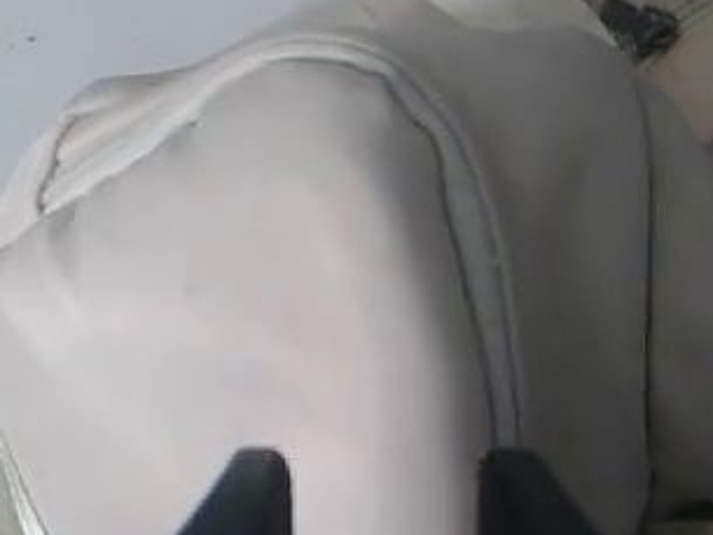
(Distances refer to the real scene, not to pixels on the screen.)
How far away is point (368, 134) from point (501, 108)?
24mm

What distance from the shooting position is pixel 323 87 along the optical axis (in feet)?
0.572

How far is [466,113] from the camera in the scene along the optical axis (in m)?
0.172

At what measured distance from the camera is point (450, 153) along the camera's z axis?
0.166 metres

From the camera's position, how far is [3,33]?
0.424m

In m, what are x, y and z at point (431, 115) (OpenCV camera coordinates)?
(0.011, -0.022, 0.168)

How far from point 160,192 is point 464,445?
0.266 feet

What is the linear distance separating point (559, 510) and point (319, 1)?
31.9 cm

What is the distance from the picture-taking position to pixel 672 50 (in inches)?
13.03

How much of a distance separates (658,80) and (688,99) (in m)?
0.010

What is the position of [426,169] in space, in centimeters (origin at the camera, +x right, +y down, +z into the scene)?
(1.0, -1.4, 16.5)

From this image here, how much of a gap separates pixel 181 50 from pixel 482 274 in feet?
0.882

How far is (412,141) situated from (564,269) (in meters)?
0.032

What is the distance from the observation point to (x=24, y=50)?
420mm

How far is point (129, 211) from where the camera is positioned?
214 millimetres

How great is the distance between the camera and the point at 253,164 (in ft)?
0.597

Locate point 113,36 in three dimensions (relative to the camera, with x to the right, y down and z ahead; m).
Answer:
(-0.088, -0.084, 0.414)

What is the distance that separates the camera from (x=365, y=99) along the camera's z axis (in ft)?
0.557
